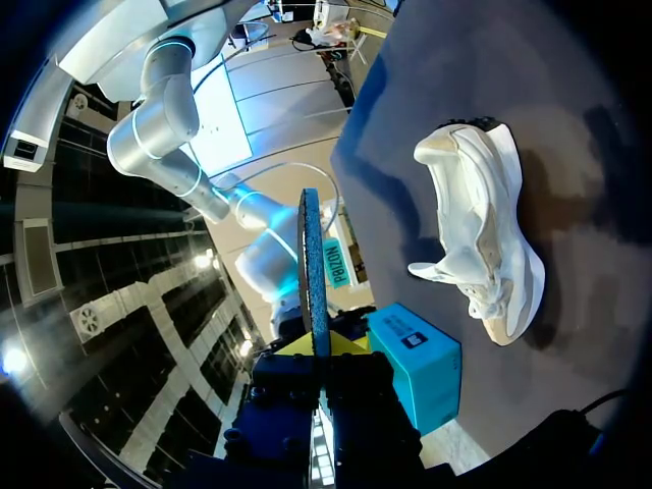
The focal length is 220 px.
The range from the camera to the insole at [313, 266] is 0.095 m.
The camera sees the spot at pixel [501, 304] at a depth of 0.169 m.
Looking at the spot at pixel [263, 330] and the spot at pixel [396, 88], the one further back is the spot at pixel [263, 330].
The scene depth at the spot at pixel [278, 121] is 1.921 m.
Measured point to point, the spot at pixel [362, 300] and the spot at pixel [263, 330] are 1.294 m apart.
Measured from the camera, the spot at pixel [400, 98] is 0.314 m away.
The distance from the camera to the spot at pixel [161, 284] is 4.008 m.
The spot at pixel [362, 300] sits 2.532 m from the camera.
